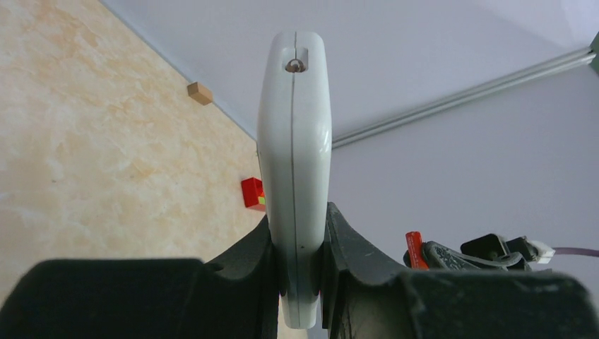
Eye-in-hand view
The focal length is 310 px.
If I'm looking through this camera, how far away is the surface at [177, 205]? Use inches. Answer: 18.7
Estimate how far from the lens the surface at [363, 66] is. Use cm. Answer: 74.2
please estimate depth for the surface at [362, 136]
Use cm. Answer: 98.3
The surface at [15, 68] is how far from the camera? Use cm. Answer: 30.9
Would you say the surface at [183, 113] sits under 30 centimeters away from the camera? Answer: No.
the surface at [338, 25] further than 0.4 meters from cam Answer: Yes.
